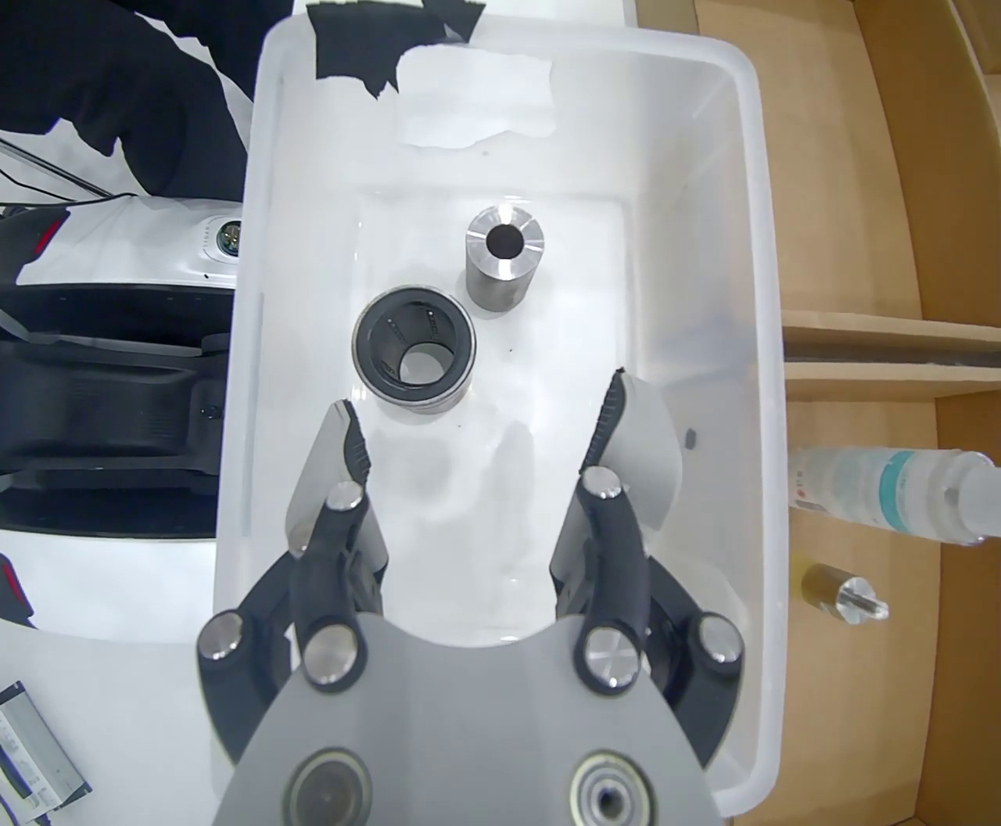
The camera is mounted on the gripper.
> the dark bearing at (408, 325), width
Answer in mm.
51 mm
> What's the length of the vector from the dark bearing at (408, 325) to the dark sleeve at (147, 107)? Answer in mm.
454 mm
